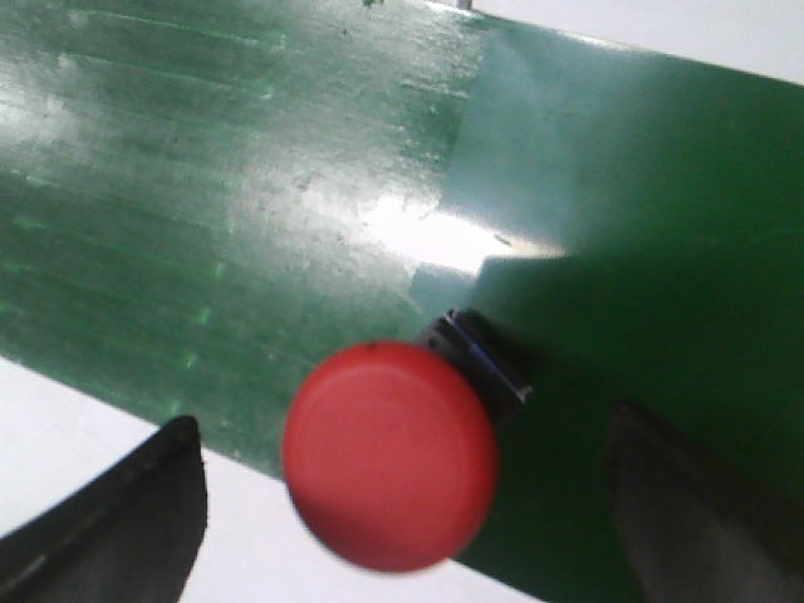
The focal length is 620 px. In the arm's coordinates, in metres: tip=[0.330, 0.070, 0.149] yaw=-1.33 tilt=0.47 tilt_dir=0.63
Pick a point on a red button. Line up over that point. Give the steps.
Red button: pixel (390, 446)
Going straight down, the gripper lands at: (414, 456)
Offset right in the image: about -0.002 m
Offset up in the image: about 0.005 m
Image right, in the arm's axes = (cos(yaw), sin(yaw)) = (cos(-1.33), sin(-1.33)) = (0.238, -0.971)
Image up, in the arm's axes = (-sin(yaw), cos(yaw)) = (0.971, 0.238)
Move = offset right * image right + offset up * image up = -0.002 * (0.238, -0.971) + 0.005 * (0.971, 0.238) = (0.004, 0.003) m
New position = tip + move = (0.330, 0.070) + (0.004, 0.003) = (0.334, 0.073) m
Length of the move = sqrt(0.004^2 + 0.003^2) = 0.005 m
Lined up to begin with (within 0.02 m)? 0.005 < 0.02, so yes
